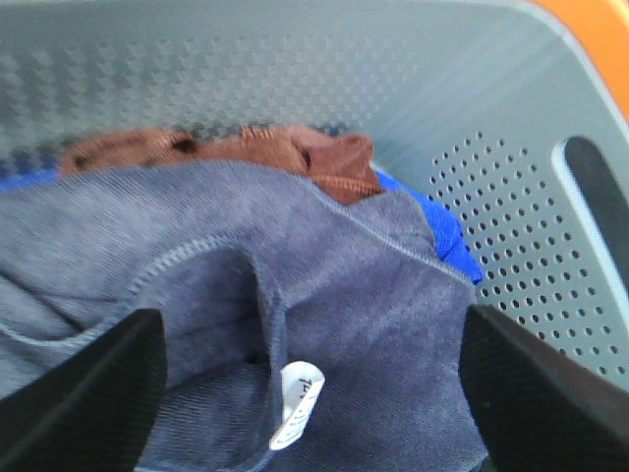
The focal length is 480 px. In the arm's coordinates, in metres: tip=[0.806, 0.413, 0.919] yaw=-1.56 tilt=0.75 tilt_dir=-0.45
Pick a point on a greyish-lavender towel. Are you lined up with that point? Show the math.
Greyish-lavender towel: at (247, 296)
Where the gripper would land if it went straight down: (209, 349)
Gap right in the image: about 0.013 m
Gap up in the image: about 0.024 m
Image right, in the arm's axes = (cos(yaw), sin(yaw)) = (cos(-1.56), sin(-1.56)) = (0.011, -1.000)
Image up, in the arm's axes = (-sin(yaw), cos(yaw)) = (1.000, 0.011)
Move = gap right * image right + gap up * image up = 0.013 * (0.011, -1.000) + 0.024 * (1.000, 0.011) = (0.024, -0.013) m
Goal = tip + move = (0.806, 0.413) + (0.024, -0.013) = (0.830, 0.400) m
Distance to move = sqrt(0.024^2 + (-0.013)^2) = 0.027 m
Lined up (within 0.02 m)? 0.027 >= 0.02, so no
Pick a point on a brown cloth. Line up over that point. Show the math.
Brown cloth: at (286, 151)
Where the gripper would land if it went straight down: (209, 349)
Gap right in the image: about 0.034 m
Gap up in the image: about 0.105 m
Image right, in the arm's axes = (cos(yaw), sin(yaw)) = (cos(-1.56), sin(-1.56)) = (0.011, -1.000)
Image up, in the arm's axes = (-sin(yaw), cos(yaw)) = (1.000, 0.011)
Move = gap right * image right + gap up * image up = 0.034 * (0.011, -1.000) + 0.105 * (1.000, 0.011) = (0.105, -0.033) m
Goal = tip + move = (0.806, 0.413) + (0.105, -0.033) = (0.911, 0.380) m
Distance to move = sqrt(0.105^2 + (-0.033)^2) = 0.110 m
Lined up before the move (within 0.02 m)? 0.110 >= 0.02, so no
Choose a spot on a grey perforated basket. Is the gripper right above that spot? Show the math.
Grey perforated basket: at (511, 247)
Where the gripper would land if it went straight down: (209, 349)
Gap right in the image: about 0.176 m
Gap up in the image: about 0.063 m
Image right, in the arm's axes = (cos(yaw), sin(yaw)) = (cos(-1.56), sin(-1.56)) = (0.011, -1.000)
Image up, in the arm's axes = (-sin(yaw), cos(yaw)) = (1.000, 0.011)
Move = gap right * image right + gap up * image up = 0.176 * (0.011, -1.000) + 0.063 * (1.000, 0.011) = (0.065, -0.175) m
Goal = tip + move = (0.806, 0.413) + (0.065, -0.175) = (0.871, 0.238) m
Distance to move = sqrt(0.065^2 + (-0.175)^2) = 0.187 m
Lined up (within 0.02 m)? 0.187 >= 0.02, so no
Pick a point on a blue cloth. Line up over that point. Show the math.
Blue cloth: at (447, 237)
Where the gripper would land if it went straight down: (209, 349)
Gap right in the image: about 0.156 m
Gap up in the image: about 0.074 m
Image right, in the arm's axes = (cos(yaw), sin(yaw)) = (cos(-1.56), sin(-1.56)) = (0.011, -1.000)
Image up, in the arm's axes = (-sin(yaw), cos(yaw)) = (1.000, 0.011)
Move = gap right * image right + gap up * image up = 0.156 * (0.011, -1.000) + 0.074 * (1.000, 0.011) = (0.076, -0.155) m
Goal = tip + move = (0.806, 0.413) + (0.076, -0.155) = (0.882, 0.258) m
Distance to move = sqrt(0.076^2 + (-0.155)^2) = 0.173 m
Lined up before the move (within 0.02 m)? 0.173 >= 0.02, so no
